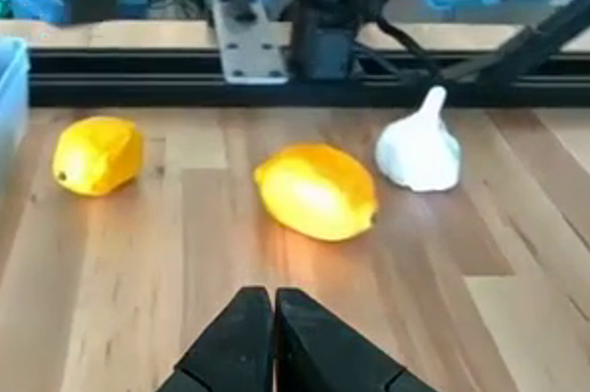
would the yellow lemon @ (317,187) be more than 2 in across
Answer:
yes
How far is the yellow lemon @ (317,187) from where the picture was taken?
Answer:
around 15 in
